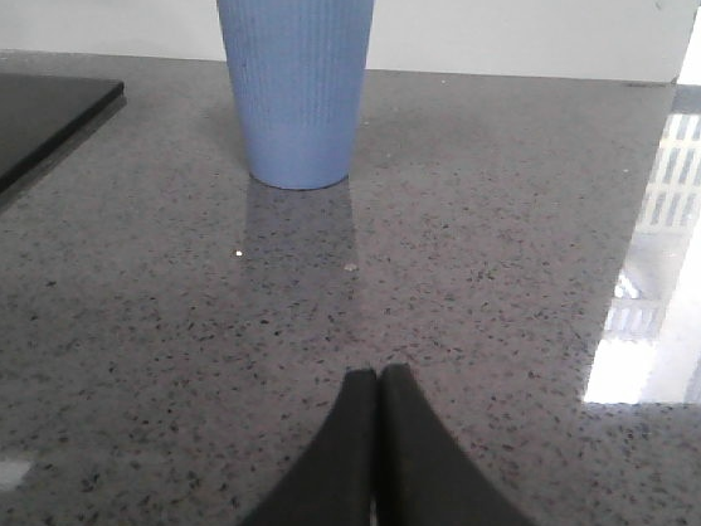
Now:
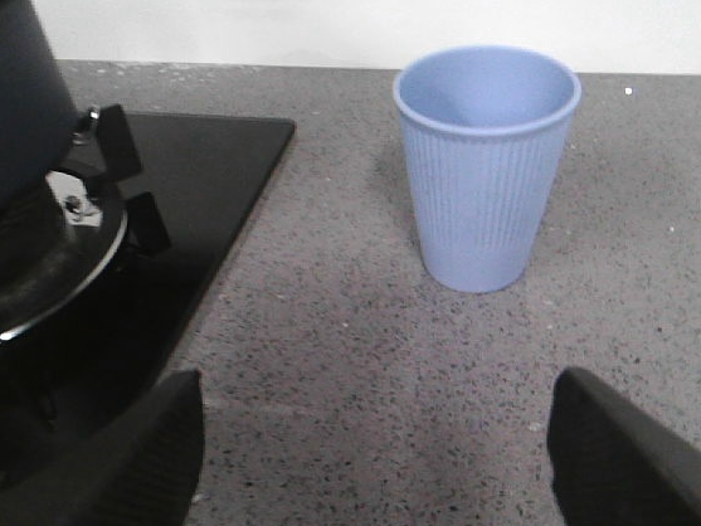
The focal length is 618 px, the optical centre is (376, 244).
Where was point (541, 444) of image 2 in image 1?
[355, 277]
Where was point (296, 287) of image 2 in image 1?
[110, 187]
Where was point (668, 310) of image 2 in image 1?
[474, 197]
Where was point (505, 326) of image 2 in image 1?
[326, 209]
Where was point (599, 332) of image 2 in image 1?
[413, 210]
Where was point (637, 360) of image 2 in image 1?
[446, 226]
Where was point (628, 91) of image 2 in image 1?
[444, 81]
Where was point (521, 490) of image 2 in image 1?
[334, 307]
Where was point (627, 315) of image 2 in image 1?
[438, 200]
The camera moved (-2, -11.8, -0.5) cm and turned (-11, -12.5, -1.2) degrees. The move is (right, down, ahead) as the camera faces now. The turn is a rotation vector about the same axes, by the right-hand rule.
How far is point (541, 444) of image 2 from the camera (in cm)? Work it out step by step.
In image 1: (355, 277)
Lens distortion: small
Without the rotation = (355, 277) rotated by (11, 12.5, 1.2) degrees = (493, 158)
Disparity in y = 158 - 444 = -286 px
Pixels from centre = 158 - 244 = -86 px
Depth = (focal length × move down - pixels from centre × move ahead) / disparity = (618 × (-11.8) - (-86) × (-0.5)) / (-286) = (-7292.4 - 43) / (-286) = -7335.4 / (-286) = 25.6 cm
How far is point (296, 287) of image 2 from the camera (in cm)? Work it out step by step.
In image 1: (110, 187)
Lens distortion: small
Without the rotation = (110, 187) rotated by (11, 12.5, 1.2) degrees = (254, 67)
Disparity in y = 67 - 287 = -220 px
Pixels from centre = 67 - 244 = -177 px
Depth = (focal length × move down - pixels from centre × move ahead) / disparity = (618 × (-11.8) - (-177) × (-0.5)) / (-220) = (-7292.4 - 88.5) / (-220) = -7380.9 / (-220) = 33.5 cm
